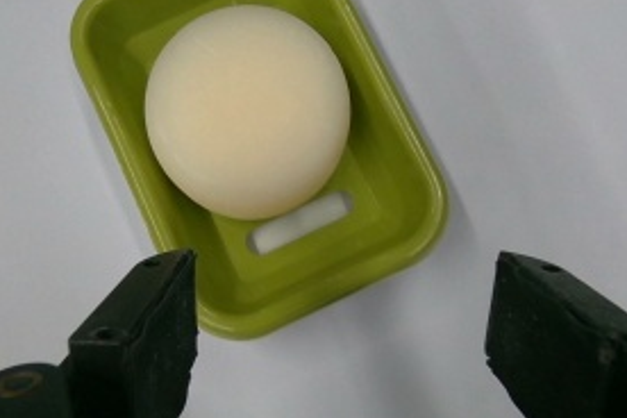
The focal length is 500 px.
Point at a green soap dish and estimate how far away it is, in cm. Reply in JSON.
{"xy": [260, 289], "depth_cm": 17.6}
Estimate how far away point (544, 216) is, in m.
0.191
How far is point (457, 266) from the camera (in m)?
0.190
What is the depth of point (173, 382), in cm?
8.4
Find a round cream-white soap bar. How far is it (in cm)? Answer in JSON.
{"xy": [246, 96], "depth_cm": 14.9}
